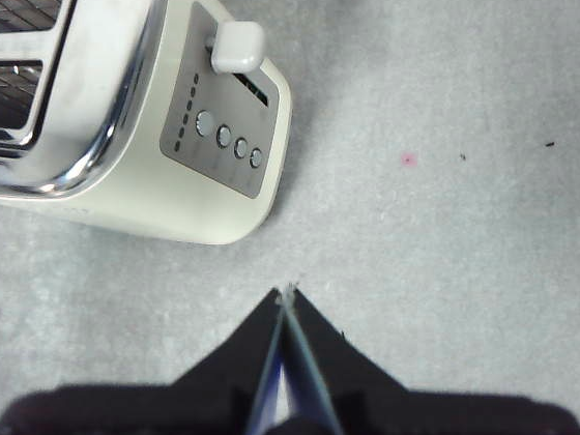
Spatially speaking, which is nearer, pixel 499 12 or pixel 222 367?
pixel 222 367

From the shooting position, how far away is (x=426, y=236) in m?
0.32

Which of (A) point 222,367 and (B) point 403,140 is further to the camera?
(B) point 403,140

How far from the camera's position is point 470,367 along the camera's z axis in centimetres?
29.9

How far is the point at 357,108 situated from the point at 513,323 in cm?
18.7

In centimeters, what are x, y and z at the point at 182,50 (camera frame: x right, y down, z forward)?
(-5.4, -8.5, 23.6)

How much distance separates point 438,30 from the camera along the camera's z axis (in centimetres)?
34.7

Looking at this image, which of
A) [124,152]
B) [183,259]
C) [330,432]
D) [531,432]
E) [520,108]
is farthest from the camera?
[183,259]

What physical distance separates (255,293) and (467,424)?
1.040ft

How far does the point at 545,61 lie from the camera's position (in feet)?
1.03

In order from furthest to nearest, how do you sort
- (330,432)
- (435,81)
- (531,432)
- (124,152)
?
(435,81) → (124,152) → (330,432) → (531,432)

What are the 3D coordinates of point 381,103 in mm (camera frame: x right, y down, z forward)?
(70, -87, 353)

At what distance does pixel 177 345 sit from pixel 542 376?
0.27m

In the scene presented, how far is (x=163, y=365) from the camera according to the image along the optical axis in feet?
1.27

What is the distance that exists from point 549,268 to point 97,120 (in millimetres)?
272

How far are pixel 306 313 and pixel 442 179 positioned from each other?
0.796ft

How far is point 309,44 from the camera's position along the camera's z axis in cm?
38.7

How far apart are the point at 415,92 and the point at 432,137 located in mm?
38

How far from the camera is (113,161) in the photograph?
216mm

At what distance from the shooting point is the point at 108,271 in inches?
16.89

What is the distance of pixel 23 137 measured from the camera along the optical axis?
22.6 centimetres

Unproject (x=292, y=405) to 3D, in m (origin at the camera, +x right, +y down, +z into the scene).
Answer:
(0.001, 0.050, 0.127)

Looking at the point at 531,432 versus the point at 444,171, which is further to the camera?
the point at 444,171
